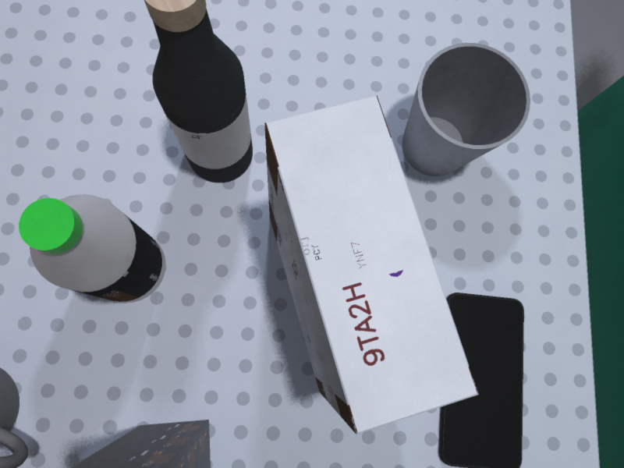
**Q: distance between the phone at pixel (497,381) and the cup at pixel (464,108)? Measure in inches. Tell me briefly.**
I get 9.5in.

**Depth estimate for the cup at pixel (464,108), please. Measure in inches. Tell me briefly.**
Maybe 18.6in.

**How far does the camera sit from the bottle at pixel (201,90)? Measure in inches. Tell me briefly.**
Depth: 12.7in.

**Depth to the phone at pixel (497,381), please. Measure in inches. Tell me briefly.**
That's 17.7in.

